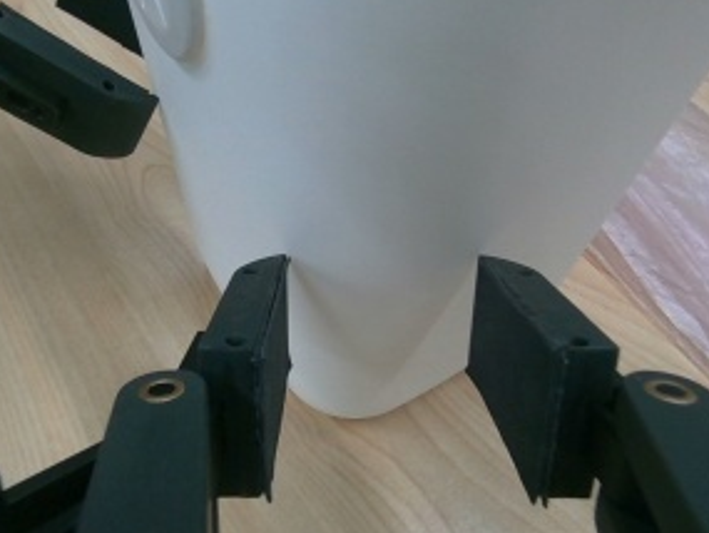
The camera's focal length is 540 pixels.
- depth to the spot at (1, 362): 17 cm
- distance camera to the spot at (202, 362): 7 cm
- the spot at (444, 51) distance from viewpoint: 9 cm
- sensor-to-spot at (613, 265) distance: 21 cm
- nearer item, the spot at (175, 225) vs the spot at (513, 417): the spot at (513, 417)
